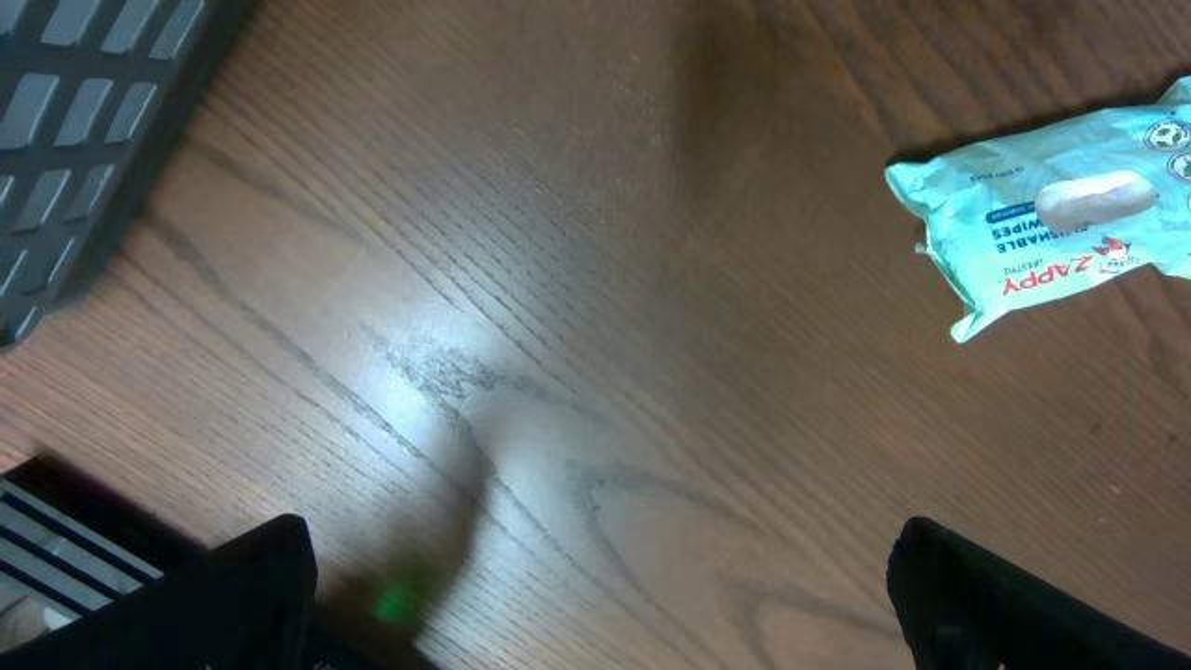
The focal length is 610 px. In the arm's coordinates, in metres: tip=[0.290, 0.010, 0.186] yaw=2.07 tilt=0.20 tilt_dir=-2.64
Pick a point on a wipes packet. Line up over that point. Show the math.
Wipes packet: pixel (1052, 205)
Going straight down, the gripper lands at: (598, 301)
Error right in the picture: about 0.181 m
Error up in the picture: about 0.050 m
Picture right, in the arm's axes = (cos(yaw), sin(yaw)) = (cos(2.07), sin(2.07)) = (-0.479, 0.878)
Picture up, in the arm's axes = (-sin(yaw), cos(yaw)) = (-0.878, -0.479)
Move = error right * picture right + error up * picture up = 0.181 * (-0.479, 0.878) + 0.050 * (-0.878, -0.479) = (-0.131, 0.135) m
Goal = tip + move = (0.290, 0.010) + (-0.131, 0.135) = (0.159, 0.145) m
Distance to move = sqrt((-0.131)^2 + 0.135^2) = 0.188 m
Lined up before the move (within 0.02 m)? 0.188 >= 0.02, so no
